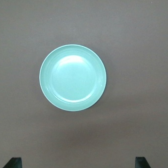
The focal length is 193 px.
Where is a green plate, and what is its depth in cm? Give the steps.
Pixel: (73, 78)
Endpoints: (48, 54), (96, 101)
Span in the image = √((96 - 48)² + (101 - 54)²) = 67 px
True span ≈ 19.7 cm
Depth = focal length · true span / span in the image = 193 · 19.7 / 67 = 56.7 cm
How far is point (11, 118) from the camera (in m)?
0.60
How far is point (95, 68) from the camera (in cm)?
57.8
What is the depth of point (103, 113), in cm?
60.7
